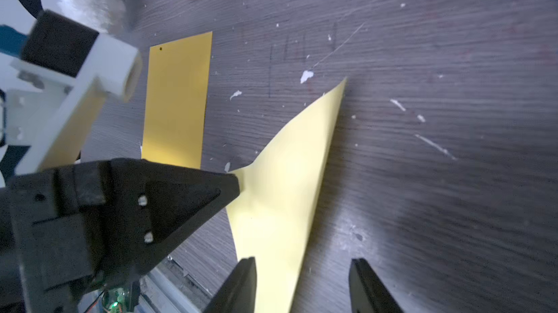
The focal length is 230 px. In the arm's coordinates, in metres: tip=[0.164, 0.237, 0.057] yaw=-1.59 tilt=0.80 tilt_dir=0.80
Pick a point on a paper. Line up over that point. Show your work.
Paper: pixel (274, 206)
Spot straight below the gripper: (356, 236)
Offset right in the picture ≈ -0.059 m
Offset up in the picture ≈ 0.010 m
Picture right, in the arm's axes = (cos(yaw), sin(yaw)) = (cos(-1.59), sin(-1.59)) = (-0.019, -1.000)
Picture up, in the arm's axes = (-sin(yaw), cos(yaw)) = (1.000, -0.019)
Move = offset right × picture right + offset up × picture up = -0.059 × (-0.019, -1.000) + 0.010 × (1.000, -0.019) = (0.011, 0.059) m
New position = tip + move = (0.164, 0.237) + (0.011, 0.059) = (0.175, 0.296) m
Distance to move = √(0.011² + 0.059²) = 0.060 m
Lined up already (within 0.02 m)? 0.060 ≥ 0.02, so no
